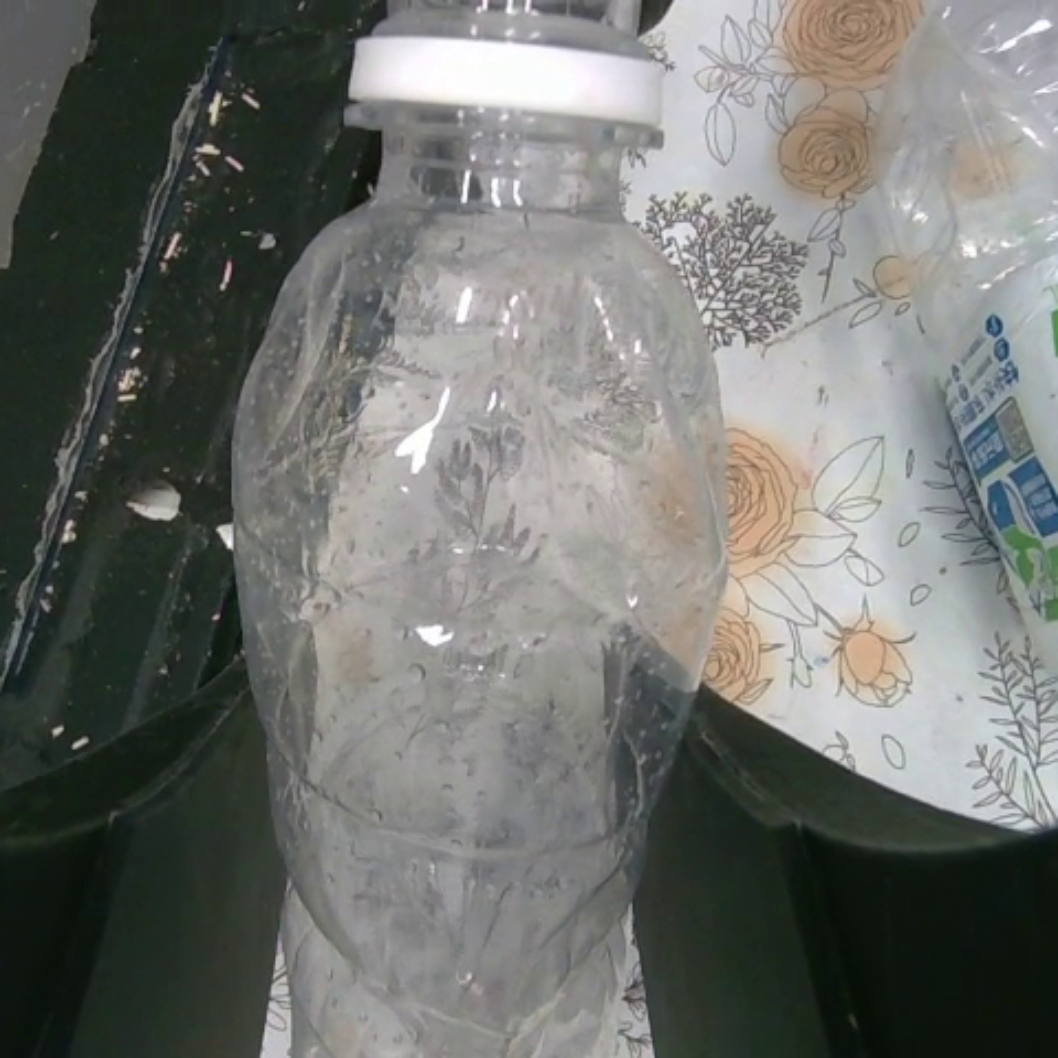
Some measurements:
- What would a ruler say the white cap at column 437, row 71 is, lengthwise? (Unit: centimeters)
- around 2.9 cm
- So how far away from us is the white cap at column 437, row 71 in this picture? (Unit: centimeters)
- Estimated at 7.4 cm.
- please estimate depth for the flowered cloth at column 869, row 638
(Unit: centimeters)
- Roughly 21.5 cm from the viewpoint.
